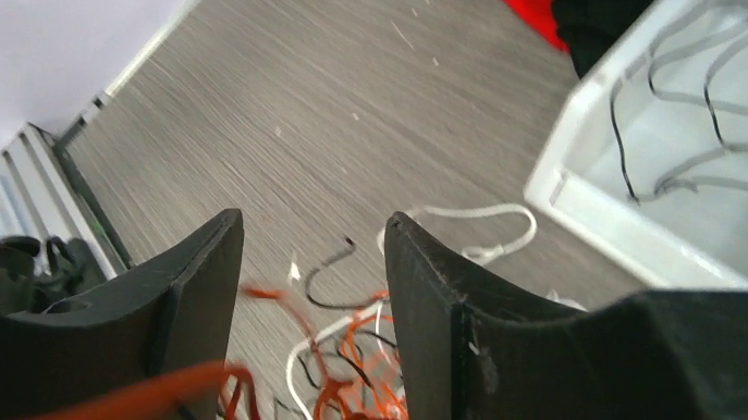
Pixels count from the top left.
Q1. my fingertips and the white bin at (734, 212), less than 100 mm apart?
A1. no

